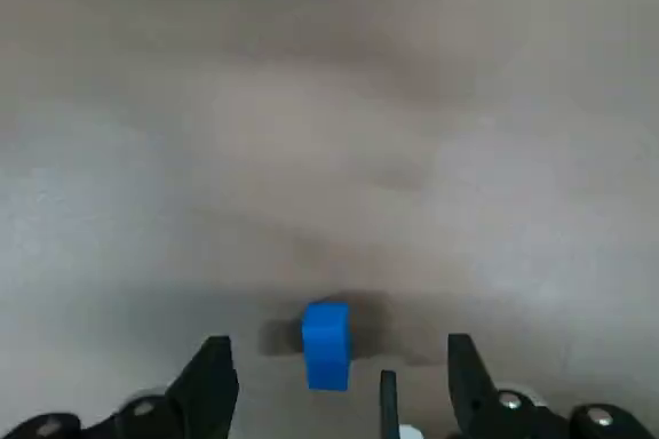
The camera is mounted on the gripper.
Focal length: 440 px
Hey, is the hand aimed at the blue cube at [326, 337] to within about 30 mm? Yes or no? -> Yes.
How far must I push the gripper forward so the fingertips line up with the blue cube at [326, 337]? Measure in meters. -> 0.040
